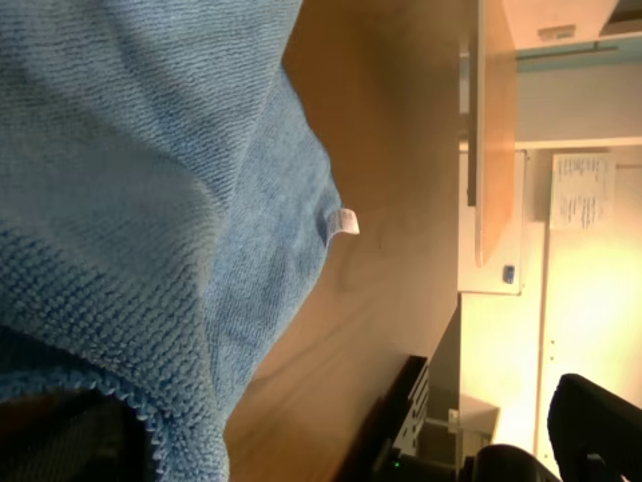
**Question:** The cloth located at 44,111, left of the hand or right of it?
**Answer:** Should be left.

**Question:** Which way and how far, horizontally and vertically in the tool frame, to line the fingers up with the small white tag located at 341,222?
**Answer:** It's 0.004 metres to the left and 0.058 metres down in the gripper's frame.

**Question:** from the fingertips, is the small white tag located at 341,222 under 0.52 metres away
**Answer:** yep

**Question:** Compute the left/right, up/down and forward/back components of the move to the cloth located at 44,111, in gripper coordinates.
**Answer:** The fingertips will meet the cloth located at 44,111 after a gripper-frame move of 0.091 metres to the left, 0.050 metres up and 0.064 metres forward.

